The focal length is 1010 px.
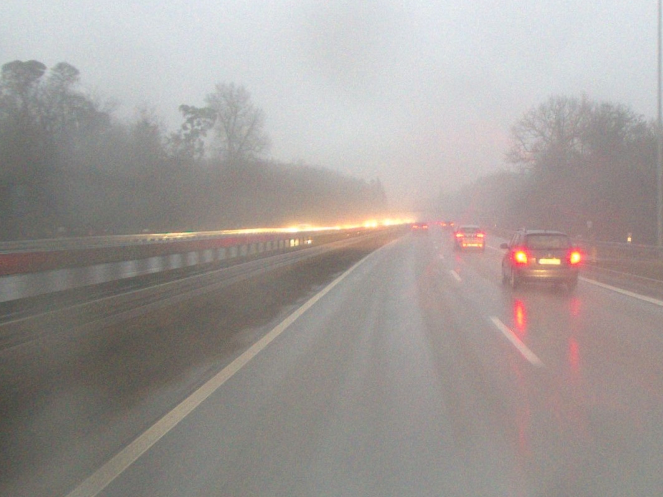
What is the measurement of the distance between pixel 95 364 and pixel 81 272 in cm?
97

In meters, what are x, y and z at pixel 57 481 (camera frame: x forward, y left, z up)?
(6.28, 1.64, -1.34)

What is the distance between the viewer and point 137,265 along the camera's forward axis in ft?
46.1

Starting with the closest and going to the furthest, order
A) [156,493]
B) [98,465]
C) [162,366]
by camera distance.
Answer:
[156,493] < [98,465] < [162,366]

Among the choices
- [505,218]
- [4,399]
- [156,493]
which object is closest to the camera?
[156,493]

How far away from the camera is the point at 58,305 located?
10696mm

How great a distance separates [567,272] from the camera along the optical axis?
2296 centimetres

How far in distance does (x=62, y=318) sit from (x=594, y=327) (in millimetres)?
16124

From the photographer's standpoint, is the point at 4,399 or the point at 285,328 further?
the point at 285,328

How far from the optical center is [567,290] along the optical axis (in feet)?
75.7

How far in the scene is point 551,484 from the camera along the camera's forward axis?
5.98 m

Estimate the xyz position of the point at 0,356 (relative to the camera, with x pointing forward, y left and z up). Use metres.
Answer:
(8.00, 2.53, -0.79)

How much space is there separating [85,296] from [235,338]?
2.86 meters

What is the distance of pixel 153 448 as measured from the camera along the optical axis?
7089mm

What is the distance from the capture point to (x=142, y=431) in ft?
25.1

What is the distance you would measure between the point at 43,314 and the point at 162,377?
1.31m

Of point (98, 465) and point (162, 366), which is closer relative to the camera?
point (98, 465)

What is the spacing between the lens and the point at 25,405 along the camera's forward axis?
27.9 feet

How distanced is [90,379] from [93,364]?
0.99 metres

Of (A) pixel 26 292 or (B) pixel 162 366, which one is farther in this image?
(B) pixel 162 366

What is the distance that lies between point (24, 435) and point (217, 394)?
2.26 metres

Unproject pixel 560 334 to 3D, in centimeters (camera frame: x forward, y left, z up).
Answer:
(2309, -533, -191)

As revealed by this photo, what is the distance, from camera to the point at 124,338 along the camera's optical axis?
12.9 meters
